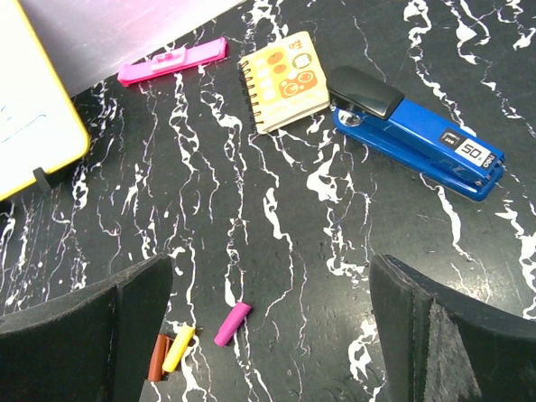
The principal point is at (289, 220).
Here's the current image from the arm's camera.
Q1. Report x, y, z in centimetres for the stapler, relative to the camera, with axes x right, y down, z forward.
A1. [6.4, -8.0, 26.6]

